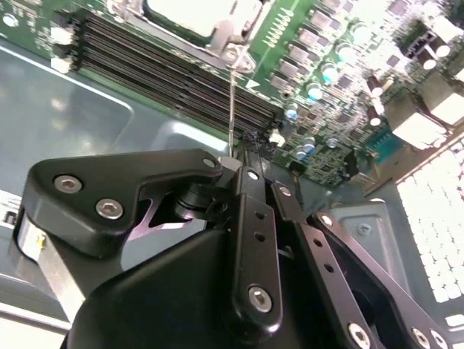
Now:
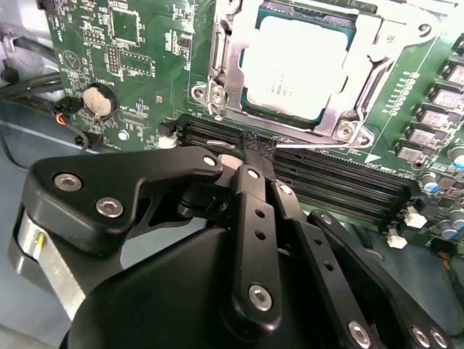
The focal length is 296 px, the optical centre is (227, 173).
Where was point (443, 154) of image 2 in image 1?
[303, 88]
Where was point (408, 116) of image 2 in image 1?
[282, 50]
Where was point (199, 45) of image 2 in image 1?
out of view
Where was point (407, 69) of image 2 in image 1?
[284, 6]
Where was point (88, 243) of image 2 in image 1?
on the gripper
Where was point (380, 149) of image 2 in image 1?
[259, 77]
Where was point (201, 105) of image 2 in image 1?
[102, 2]
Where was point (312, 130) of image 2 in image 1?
[205, 48]
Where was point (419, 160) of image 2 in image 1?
[286, 90]
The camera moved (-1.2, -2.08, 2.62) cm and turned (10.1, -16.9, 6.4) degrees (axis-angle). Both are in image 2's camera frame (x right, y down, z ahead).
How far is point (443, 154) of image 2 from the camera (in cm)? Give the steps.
Same point in image 1: (303, 88)
Lens distortion: small
Corrected for the turn = (303, 88) rotated by (-10.1, 16.9, -6.4) degrees = (393, 122)
Shift in x = 393 - 443 = -50 px
Pixels from centre = 393 - 227 = 166 px
Depth = (focal length × move right - pixels from centre × move ahead) / shift = (296 × (-1.2) - 166 × 2.62) / (-50) = (-355.2 - 434.92) / (-50) = -790.12 / (-50) = 15.8 cm
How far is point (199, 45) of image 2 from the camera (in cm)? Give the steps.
Same point in image 1: out of view, so can't triangulate
Depth by eye ≈ 15.1 cm
